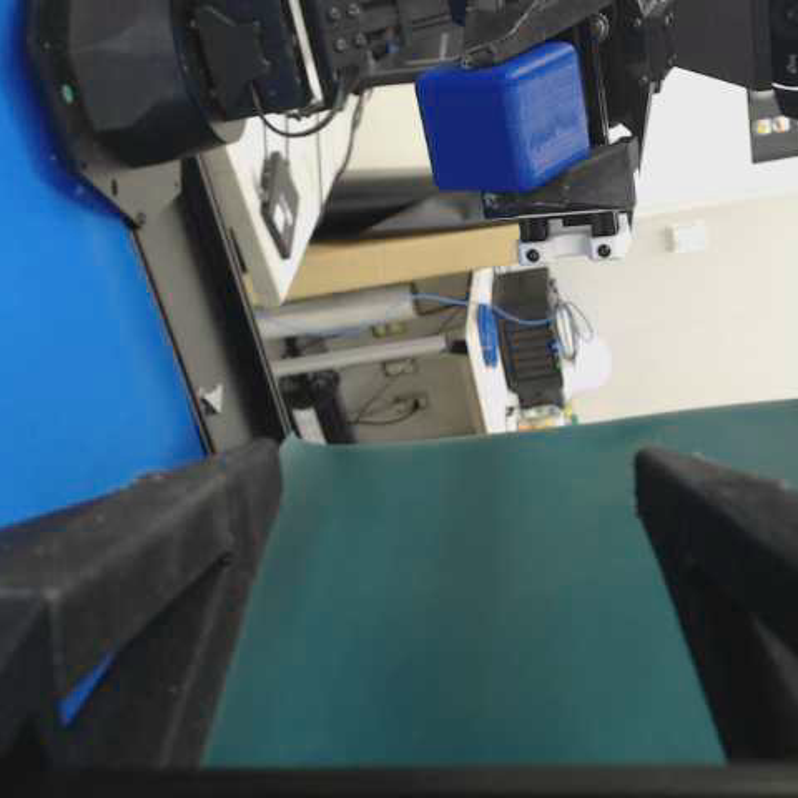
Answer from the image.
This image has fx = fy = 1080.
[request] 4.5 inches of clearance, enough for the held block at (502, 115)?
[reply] yes
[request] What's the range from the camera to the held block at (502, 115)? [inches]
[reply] 13
